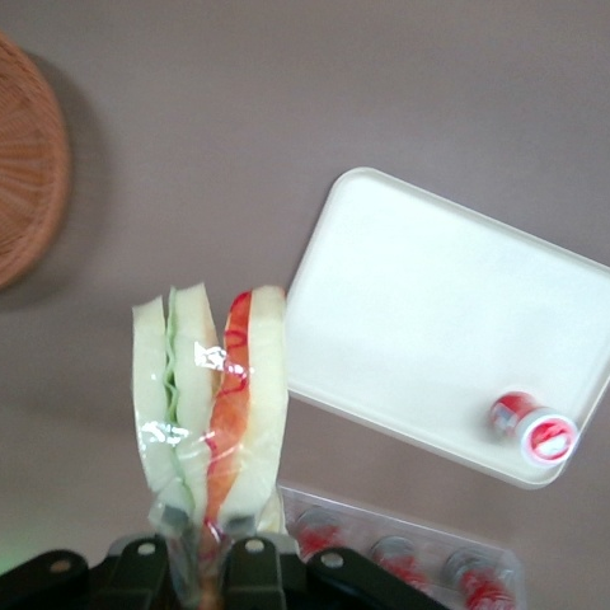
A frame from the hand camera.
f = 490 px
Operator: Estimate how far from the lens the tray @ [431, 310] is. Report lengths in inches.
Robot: Its depth is about 21.9 in.
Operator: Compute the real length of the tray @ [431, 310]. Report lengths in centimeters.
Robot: It comes to about 37.8 cm.
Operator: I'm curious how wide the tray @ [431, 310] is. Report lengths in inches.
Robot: It measures about 10.6 in.
